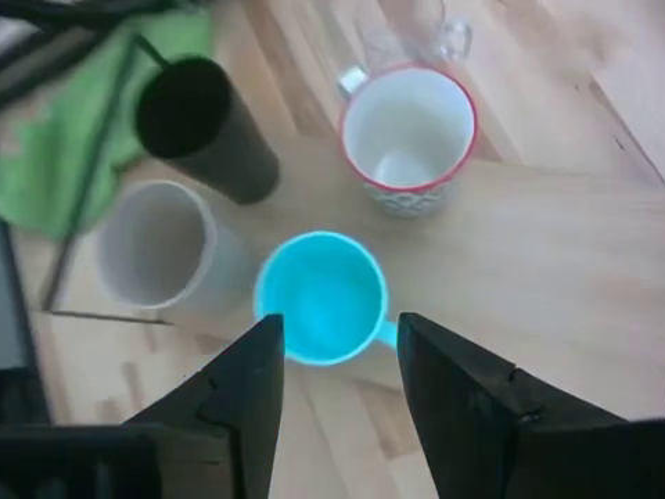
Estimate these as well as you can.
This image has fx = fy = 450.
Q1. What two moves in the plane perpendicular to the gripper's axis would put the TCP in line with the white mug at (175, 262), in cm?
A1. 11.2 to the left, then 8.1 down

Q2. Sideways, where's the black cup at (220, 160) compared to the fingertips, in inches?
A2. 2.5 to the left

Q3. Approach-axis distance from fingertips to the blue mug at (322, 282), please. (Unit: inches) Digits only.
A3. 9.5

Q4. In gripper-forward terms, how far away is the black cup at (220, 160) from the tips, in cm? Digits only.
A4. 21.3

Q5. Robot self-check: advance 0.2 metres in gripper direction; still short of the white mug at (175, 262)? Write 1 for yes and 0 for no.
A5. 1

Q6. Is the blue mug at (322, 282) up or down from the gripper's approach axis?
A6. down

